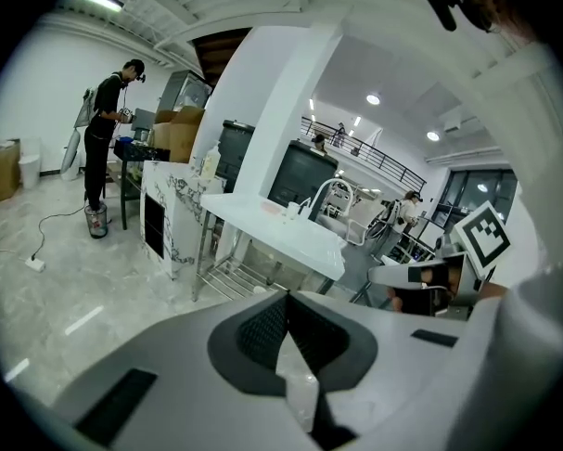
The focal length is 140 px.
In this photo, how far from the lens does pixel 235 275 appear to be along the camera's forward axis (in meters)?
1.292

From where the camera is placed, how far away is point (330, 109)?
15.482 feet

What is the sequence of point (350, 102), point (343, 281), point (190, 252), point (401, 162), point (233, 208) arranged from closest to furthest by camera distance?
1. point (233, 208)
2. point (190, 252)
3. point (343, 281)
4. point (350, 102)
5. point (401, 162)

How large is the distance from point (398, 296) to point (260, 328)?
0.605 feet

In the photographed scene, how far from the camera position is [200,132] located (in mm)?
1250

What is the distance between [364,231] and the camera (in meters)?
1.442

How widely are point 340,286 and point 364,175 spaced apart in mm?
6048

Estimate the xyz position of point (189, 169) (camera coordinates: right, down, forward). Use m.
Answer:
(-0.810, -0.491, 1.063)

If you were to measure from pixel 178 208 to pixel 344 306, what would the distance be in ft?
3.120

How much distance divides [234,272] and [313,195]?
107.9 centimetres

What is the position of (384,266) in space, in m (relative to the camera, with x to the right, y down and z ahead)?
(0.136, 0.055, 0.157)

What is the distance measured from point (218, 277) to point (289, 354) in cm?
85.3

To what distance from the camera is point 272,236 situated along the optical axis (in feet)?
1.814

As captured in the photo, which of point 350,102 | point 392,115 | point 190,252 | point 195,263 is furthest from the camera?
point 350,102

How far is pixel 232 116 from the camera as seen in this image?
1.429 metres

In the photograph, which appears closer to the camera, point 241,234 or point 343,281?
point 241,234

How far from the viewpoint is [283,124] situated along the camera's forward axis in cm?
84.7

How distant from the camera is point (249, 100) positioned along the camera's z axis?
1.516 metres

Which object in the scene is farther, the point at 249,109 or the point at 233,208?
the point at 249,109

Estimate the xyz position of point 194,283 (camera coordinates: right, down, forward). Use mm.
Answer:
(-578, 386, 813)

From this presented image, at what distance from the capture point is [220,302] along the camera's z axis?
0.974 m

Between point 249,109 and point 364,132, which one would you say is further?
point 364,132

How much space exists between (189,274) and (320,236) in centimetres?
110.8
